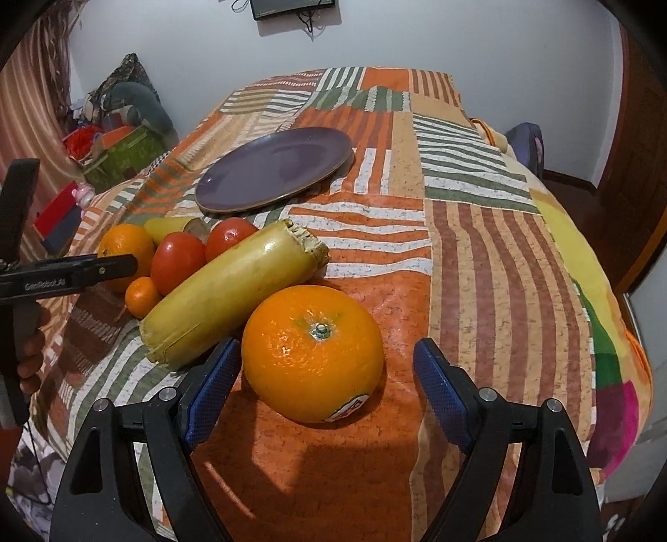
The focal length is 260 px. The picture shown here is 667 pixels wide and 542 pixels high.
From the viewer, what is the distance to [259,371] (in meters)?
0.094

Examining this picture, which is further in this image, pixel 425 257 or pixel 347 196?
pixel 347 196

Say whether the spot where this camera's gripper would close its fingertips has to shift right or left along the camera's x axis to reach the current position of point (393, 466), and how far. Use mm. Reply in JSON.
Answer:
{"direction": "right", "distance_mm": 30}

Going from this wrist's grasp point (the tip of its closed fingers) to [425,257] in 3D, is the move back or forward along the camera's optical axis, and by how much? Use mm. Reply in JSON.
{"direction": "forward", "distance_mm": 36}

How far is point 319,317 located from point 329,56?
4.511 feet

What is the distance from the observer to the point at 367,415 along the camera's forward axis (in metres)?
0.108

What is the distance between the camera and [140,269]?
0.186 meters

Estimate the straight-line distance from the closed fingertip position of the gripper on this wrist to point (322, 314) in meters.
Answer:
0.035

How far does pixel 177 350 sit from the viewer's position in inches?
4.42

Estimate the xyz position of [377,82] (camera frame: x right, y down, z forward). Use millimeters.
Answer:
(118, -442, 459)

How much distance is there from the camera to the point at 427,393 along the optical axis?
8.7 cm

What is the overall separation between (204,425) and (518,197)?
0.300 meters

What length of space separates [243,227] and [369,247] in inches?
3.45

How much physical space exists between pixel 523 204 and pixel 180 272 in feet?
1.012

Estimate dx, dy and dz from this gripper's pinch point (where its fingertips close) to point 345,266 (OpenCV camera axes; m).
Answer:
(0.012, -0.043, 0.042)

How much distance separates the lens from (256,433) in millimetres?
99

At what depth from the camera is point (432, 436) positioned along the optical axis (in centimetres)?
9.9

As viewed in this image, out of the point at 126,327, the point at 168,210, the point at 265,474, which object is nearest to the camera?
the point at 265,474

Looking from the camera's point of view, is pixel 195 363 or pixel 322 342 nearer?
pixel 322 342

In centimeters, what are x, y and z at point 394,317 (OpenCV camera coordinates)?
(3.9, 2.4, 14.2)

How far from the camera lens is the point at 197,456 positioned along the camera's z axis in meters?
0.086

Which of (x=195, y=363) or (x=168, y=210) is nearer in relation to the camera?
(x=195, y=363)

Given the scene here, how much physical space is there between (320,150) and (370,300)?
0.689 feet

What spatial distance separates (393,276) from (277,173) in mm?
195

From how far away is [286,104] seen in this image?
45.1 centimetres

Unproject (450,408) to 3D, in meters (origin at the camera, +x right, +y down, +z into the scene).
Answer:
(0.040, 0.042, 0.068)

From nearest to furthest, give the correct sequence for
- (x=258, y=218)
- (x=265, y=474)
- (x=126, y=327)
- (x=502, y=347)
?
(x=265, y=474), (x=502, y=347), (x=126, y=327), (x=258, y=218)
